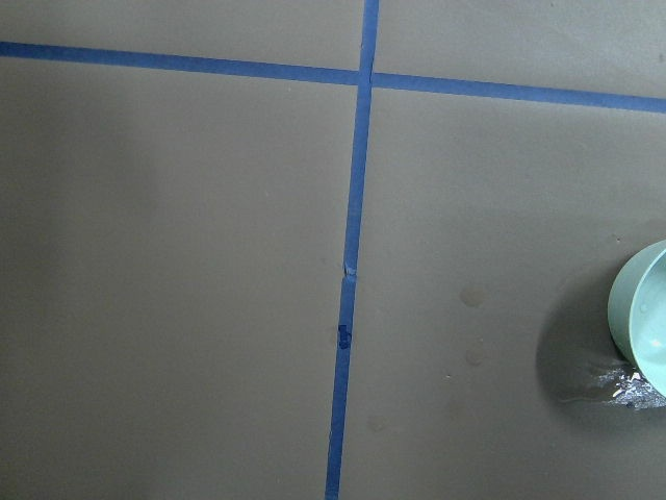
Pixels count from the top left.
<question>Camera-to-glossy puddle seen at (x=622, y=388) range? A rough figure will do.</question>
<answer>35 centimeters</answer>
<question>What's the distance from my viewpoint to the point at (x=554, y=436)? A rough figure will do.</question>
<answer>35 centimeters</answer>
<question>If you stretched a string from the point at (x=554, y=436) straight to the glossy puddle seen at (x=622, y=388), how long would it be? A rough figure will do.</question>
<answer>6 centimeters</answer>
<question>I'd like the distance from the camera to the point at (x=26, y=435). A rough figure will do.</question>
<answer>34 centimeters</answer>
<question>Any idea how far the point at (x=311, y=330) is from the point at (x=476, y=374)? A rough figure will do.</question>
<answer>12 centimeters</answer>
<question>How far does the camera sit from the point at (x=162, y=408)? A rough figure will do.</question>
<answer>34 centimeters</answer>
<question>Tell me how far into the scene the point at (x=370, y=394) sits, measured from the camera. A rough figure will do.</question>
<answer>34 centimeters</answer>
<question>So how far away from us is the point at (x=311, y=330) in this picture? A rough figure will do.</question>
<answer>34 centimeters</answer>
